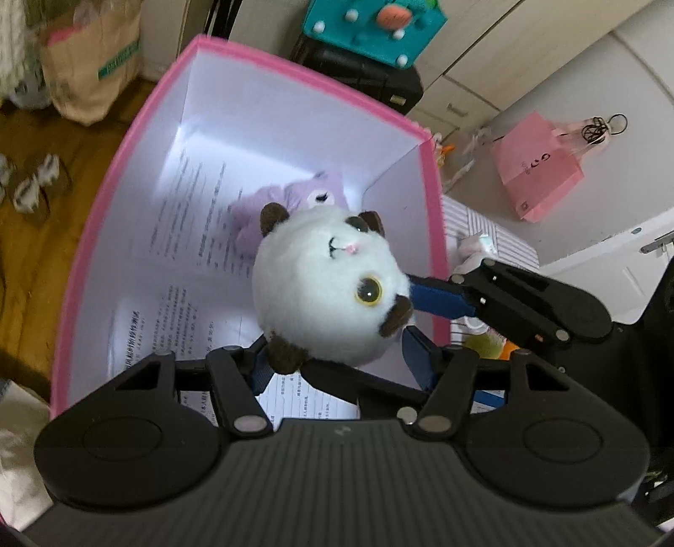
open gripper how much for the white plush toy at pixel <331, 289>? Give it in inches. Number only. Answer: 2.4
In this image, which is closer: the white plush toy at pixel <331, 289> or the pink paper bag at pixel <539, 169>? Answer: white plush toy
